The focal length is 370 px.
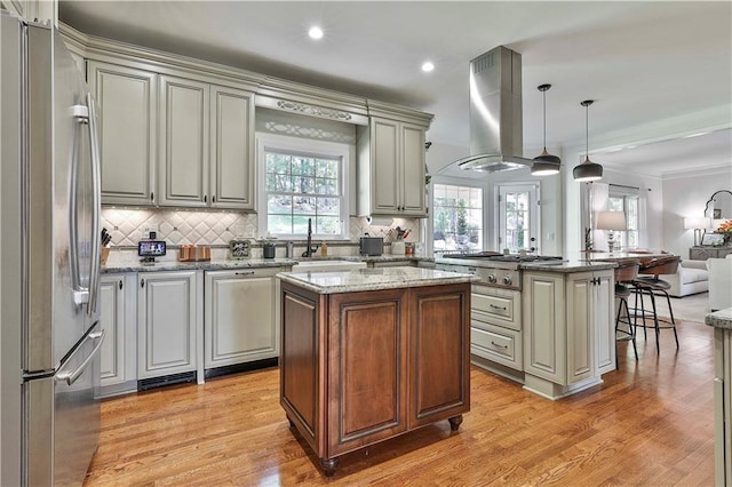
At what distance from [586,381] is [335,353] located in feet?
7.17

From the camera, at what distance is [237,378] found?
3051 mm

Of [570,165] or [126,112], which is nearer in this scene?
[126,112]

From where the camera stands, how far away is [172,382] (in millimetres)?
2934

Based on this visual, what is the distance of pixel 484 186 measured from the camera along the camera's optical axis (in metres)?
6.70

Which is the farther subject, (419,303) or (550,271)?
(550,271)

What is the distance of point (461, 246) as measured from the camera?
253 inches

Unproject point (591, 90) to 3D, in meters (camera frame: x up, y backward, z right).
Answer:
(1.71, -4.12, 2.53)

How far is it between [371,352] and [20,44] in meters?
1.78

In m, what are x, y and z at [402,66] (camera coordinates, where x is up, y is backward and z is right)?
(1.69, -3.53, 0.35)

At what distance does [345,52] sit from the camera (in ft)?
10.6

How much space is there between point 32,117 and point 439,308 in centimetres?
188

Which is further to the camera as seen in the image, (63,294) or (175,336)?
(175,336)

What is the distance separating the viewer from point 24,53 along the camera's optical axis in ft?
3.96

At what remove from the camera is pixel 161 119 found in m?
3.04

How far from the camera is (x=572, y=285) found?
2.58m

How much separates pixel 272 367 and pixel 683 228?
9896 mm

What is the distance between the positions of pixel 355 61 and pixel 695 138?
19.3 feet

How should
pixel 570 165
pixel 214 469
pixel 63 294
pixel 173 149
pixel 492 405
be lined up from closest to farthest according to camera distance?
pixel 63 294 → pixel 214 469 → pixel 492 405 → pixel 173 149 → pixel 570 165

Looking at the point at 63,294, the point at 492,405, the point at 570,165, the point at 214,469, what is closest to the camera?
the point at 63,294

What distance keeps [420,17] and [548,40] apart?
3.79 ft

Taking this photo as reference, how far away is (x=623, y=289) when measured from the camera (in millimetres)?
3412

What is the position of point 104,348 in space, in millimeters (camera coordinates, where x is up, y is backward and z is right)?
(-746, -2627, -1864)
